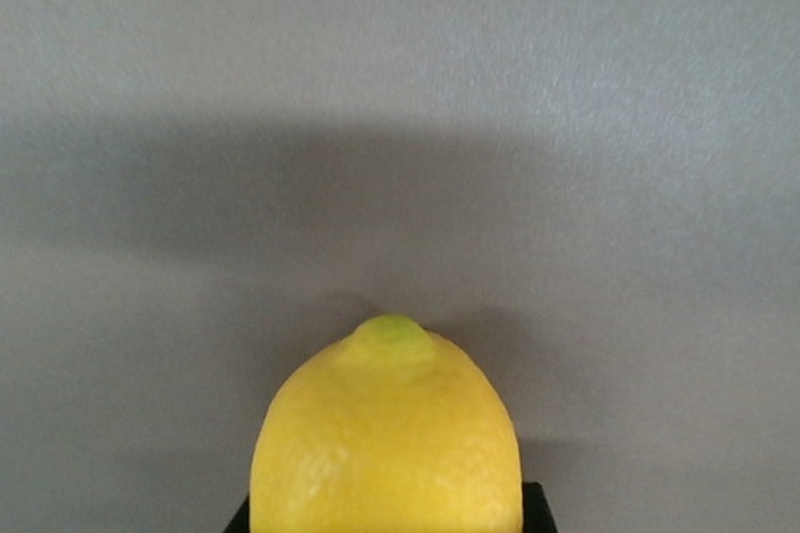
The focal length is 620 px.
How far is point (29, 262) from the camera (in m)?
0.16
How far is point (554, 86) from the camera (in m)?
0.15
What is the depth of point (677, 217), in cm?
15.2
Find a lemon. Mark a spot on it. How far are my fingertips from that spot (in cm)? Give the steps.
Where the fingertips would meet: pixel (396, 511), depth ≈ 16.4 cm
Lemon: pixel (385, 495), depth ≈ 11.5 cm
Forward = object depth − fingertip depth = 11.5 − 16.4 = -4.9 cm
Right of the fingertips ≈ 0.1 cm
Down from the fingertips ≈ -2.1 cm
Total distance = √(forward² + right² + down²) = √((-4.9)² + 0.1² + (-2.1)²) = 5.3 cm
